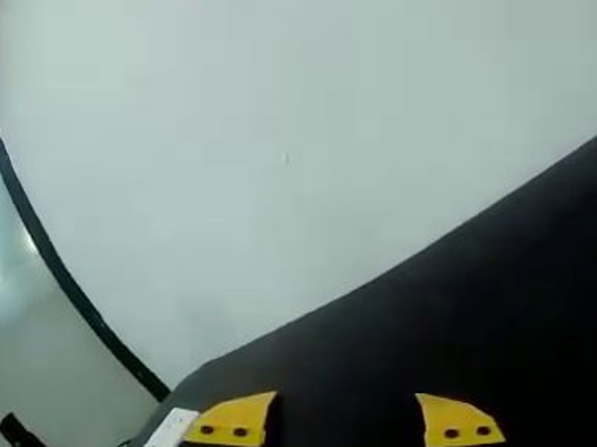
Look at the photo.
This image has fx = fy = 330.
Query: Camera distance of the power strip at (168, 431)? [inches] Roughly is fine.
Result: ~12 in
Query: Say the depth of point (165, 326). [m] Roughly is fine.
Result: ~0.68 m
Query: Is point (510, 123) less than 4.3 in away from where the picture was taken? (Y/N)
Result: N
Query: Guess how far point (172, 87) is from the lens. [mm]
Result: ~394 mm
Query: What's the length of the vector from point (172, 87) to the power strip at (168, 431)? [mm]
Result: ~416 mm
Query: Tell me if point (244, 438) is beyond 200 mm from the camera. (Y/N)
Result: N
